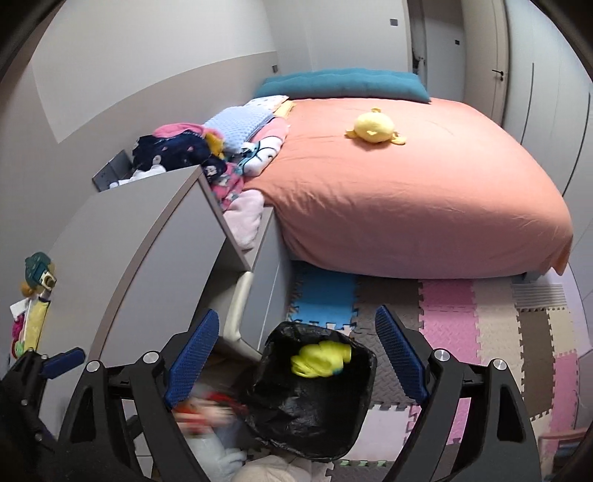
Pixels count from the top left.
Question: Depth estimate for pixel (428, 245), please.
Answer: 74.5 centimeters, roughly.

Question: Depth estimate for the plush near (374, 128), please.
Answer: 82.8 centimeters, roughly.

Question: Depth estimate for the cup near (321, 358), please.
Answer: 65.1 centimeters, roughly.

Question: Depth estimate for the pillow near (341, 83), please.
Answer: 139.1 centimeters, roughly.

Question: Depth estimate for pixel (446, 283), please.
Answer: 88.8 centimeters, roughly.

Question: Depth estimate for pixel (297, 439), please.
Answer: 47.7 centimeters, roughly.

